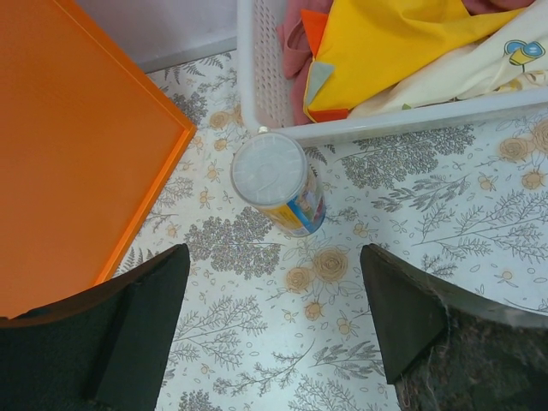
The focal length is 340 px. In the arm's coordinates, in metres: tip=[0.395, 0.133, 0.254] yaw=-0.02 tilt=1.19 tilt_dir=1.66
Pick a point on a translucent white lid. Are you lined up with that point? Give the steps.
Translucent white lid: pixel (269, 170)
Going straight down, the gripper lands at: (334, 288)
Offset right in the picture ≈ -0.034 m
Offset up in the picture ≈ 0.085 m
Picture right, in the arm's axes = (cos(yaw), sin(yaw)) = (cos(-0.02), sin(-0.02)) = (1.000, -0.020)
Picture up, in the arm's axes = (-sin(yaw), cos(yaw)) = (0.020, 1.000)
Move = offset right * picture right + offset up * picture up = -0.034 * (1.000, -0.020) + 0.085 * (0.020, 1.000) = (-0.032, 0.086) m
New position = tip + move = (0.395, 0.133) + (-0.032, 0.086) = (0.363, 0.219) m
Distance to move = sqrt((-0.032)^2 + 0.086^2) = 0.092 m
Lined up (within 0.02 m)? 0.092 >= 0.02, so no
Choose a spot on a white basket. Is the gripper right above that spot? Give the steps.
White basket: pixel (263, 85)
Going straight down, the gripper lands at: (334, 288)
Offset right in the picture ≈ -0.058 m
Offset up in the picture ≈ 0.218 m
Picture right, in the arm's axes = (cos(yaw), sin(yaw)) = (cos(-0.02), sin(-0.02)) = (1.000, -0.020)
Picture up, in the arm's axes = (-sin(yaw), cos(yaw)) = (0.020, 1.000)
Move = offset right * picture right + offset up * picture up = -0.058 * (1.000, -0.020) + 0.218 * (0.020, 1.000) = (-0.054, 0.219) m
New position = tip + move = (0.395, 0.133) + (-0.054, 0.219) = (0.341, 0.352) m
Distance to move = sqrt((-0.054)^2 + 0.219^2) = 0.226 m
Lined up (within 0.02 m)? 0.226 >= 0.02, so no
